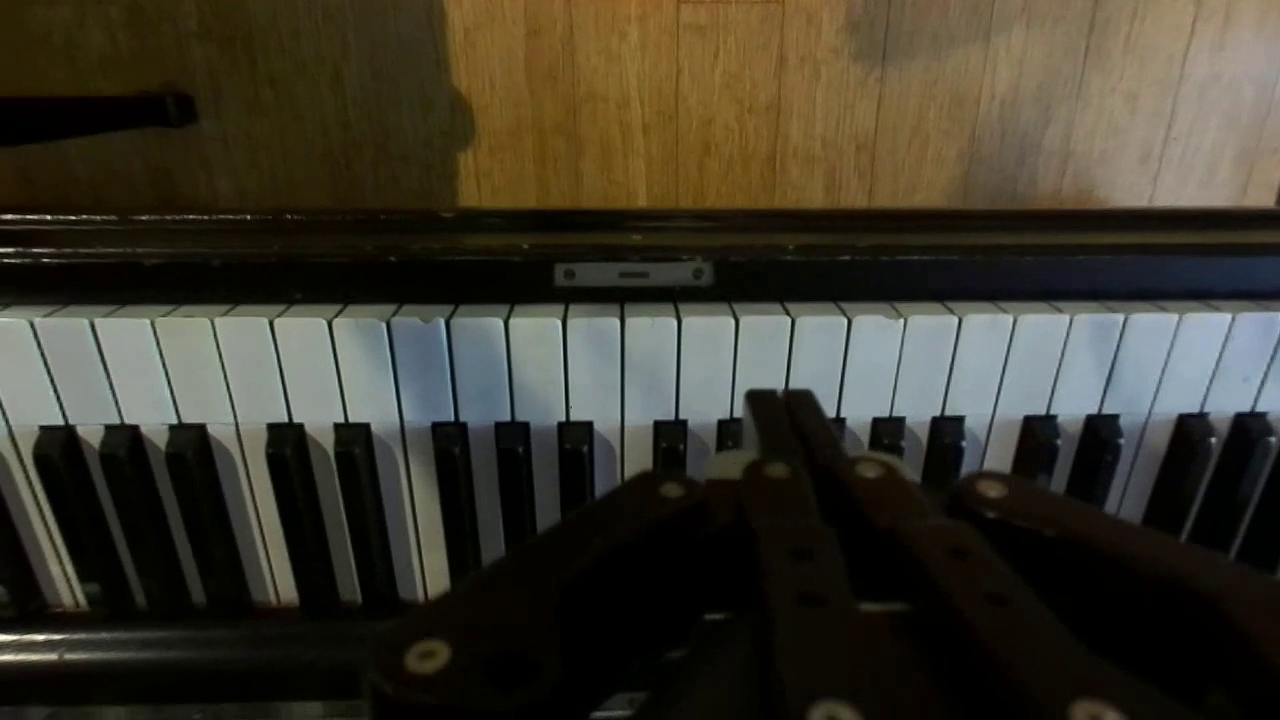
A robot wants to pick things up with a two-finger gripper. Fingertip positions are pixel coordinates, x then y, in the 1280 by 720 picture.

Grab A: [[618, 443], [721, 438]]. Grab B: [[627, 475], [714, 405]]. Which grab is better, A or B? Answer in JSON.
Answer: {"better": "A", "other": "slips"}

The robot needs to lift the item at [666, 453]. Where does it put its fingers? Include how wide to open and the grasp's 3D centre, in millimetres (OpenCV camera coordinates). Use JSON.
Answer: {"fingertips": [[630, 440], [710, 441]], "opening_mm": 35, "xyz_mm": [12, 34, 323]}

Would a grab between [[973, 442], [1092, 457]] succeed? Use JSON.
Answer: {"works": false, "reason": "blocked"}

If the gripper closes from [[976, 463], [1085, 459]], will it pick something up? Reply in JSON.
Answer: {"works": false, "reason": "blocked"}

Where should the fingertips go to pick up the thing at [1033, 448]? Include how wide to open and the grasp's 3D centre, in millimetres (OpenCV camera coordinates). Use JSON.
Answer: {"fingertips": [[1003, 443], [1066, 447]], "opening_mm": 30, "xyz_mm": [176, 37, 331]}

